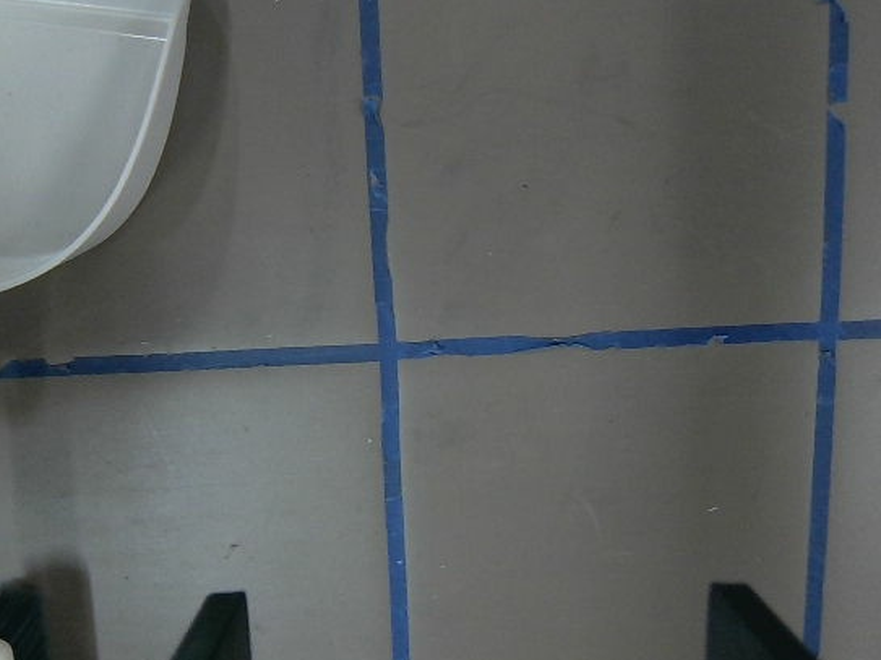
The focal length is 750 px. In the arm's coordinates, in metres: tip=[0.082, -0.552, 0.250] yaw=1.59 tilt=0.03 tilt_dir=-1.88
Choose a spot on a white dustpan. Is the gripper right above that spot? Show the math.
White dustpan: pixel (36, 78)
Where the gripper would land: (453, 391)
Gap right in the image ≈ -0.214 m
Gap up in the image ≈ 0.172 m
Image right, in the arm's axes = (cos(yaw), sin(yaw)) = (cos(1.59), sin(1.59)) = (-0.019, 1.000)
Image up, in the arm's axes = (-sin(yaw), cos(yaw)) = (-1.000, -0.019)
Move = gap right * image right + gap up * image up = -0.214 * (-0.019, 1.000) + 0.172 * (-1.000, -0.019) = (-0.168, -0.217) m
Goal = tip + move = (0.082, -0.552) + (-0.168, -0.217) = (-0.086, -0.769) m
Distance to move = sqrt((-0.168)^2 + (-0.217)^2) = 0.274 m
Lined up (within 0.02 m)? 0.274 >= 0.02, so no
